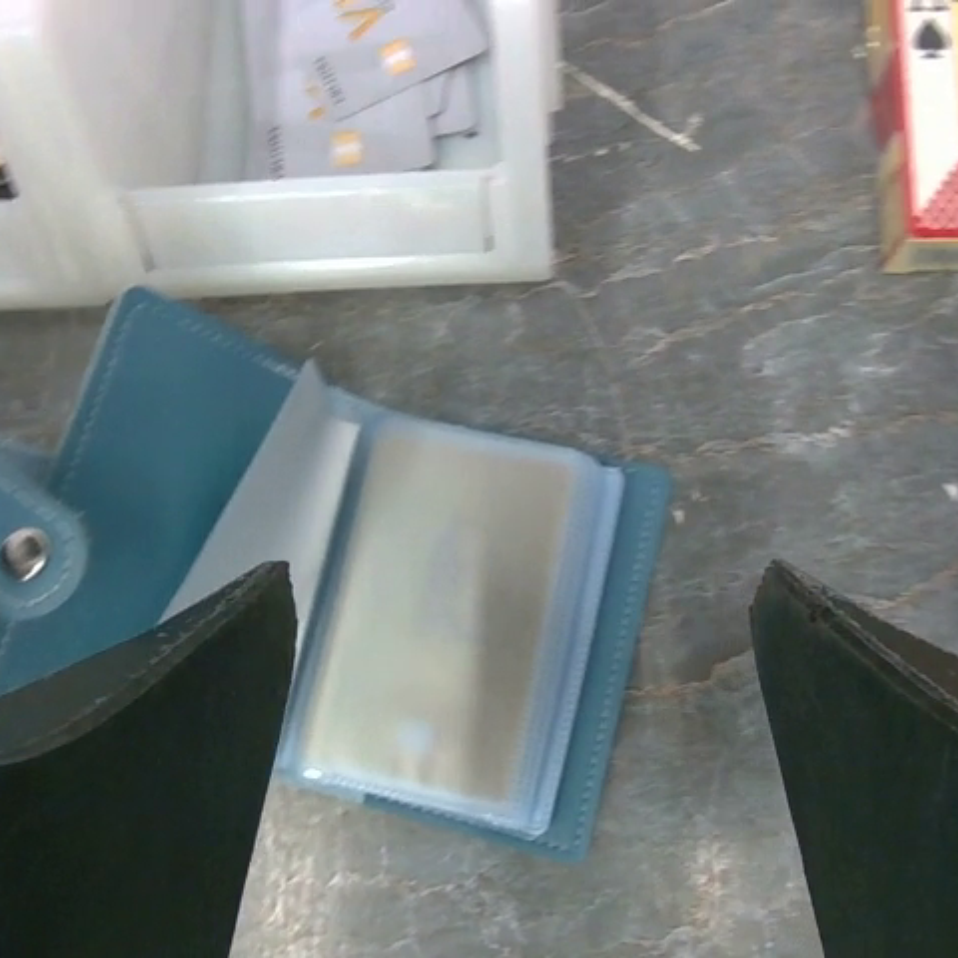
Measured at the fingertips, my distance to the blue cover at (128,493) is 0.095 m.
The TCP must translate sideways to align with the card holder at (464,539), by 0.016 m left.
